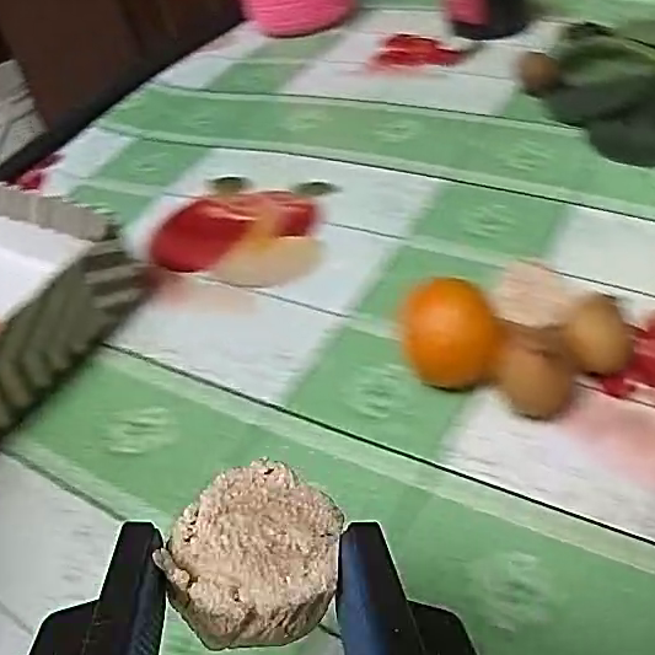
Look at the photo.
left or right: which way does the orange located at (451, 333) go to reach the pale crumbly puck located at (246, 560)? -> Left.
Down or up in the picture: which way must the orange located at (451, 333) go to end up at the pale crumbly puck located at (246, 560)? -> Down.
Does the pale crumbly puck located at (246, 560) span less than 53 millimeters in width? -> Yes.
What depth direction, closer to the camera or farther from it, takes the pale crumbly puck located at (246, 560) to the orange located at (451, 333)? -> Farther.
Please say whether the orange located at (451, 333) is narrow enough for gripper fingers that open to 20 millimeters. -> No.
